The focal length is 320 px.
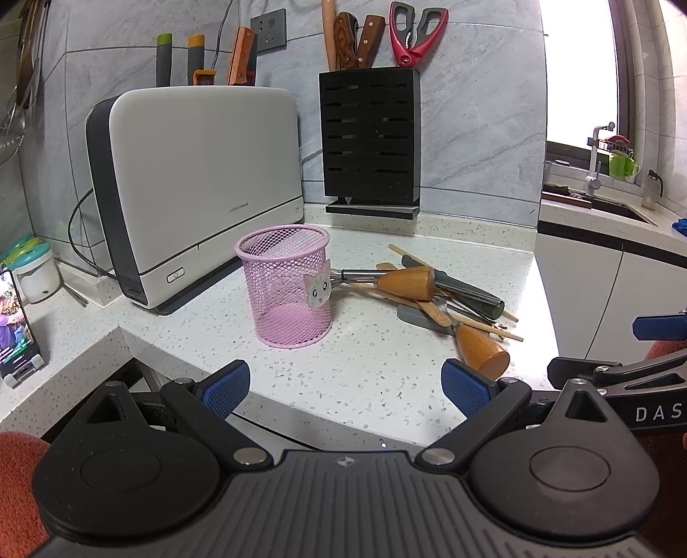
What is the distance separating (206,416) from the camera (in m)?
0.08

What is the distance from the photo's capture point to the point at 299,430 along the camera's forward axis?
0.804 ft

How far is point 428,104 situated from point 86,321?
0.62 metres

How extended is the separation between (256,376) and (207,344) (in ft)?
0.26

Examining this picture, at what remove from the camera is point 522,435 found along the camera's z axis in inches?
2.44

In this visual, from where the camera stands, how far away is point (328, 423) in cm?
22.7

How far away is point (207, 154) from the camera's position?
1.195ft

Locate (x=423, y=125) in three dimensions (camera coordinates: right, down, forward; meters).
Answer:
(0.132, -0.268, 0.473)

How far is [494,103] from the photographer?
0.41 meters

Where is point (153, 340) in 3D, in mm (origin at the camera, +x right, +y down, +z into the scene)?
(-214, 61, 311)

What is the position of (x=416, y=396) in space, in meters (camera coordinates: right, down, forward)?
(0.057, 0.087, 0.239)

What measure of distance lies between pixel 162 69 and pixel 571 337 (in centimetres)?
138.1

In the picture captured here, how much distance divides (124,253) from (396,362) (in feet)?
1.07

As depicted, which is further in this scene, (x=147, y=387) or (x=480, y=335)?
(x=147, y=387)

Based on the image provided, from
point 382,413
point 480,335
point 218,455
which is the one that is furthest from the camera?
point 480,335

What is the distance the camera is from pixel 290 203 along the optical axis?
575 millimetres

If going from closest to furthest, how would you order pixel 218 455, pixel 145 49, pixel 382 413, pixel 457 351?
pixel 218 455 < pixel 382 413 < pixel 457 351 < pixel 145 49

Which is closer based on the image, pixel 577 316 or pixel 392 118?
pixel 392 118

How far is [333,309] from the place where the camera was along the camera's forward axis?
1.178ft

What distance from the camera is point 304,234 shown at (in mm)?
317

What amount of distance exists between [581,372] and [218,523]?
6.59 inches

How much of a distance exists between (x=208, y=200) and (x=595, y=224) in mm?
1057
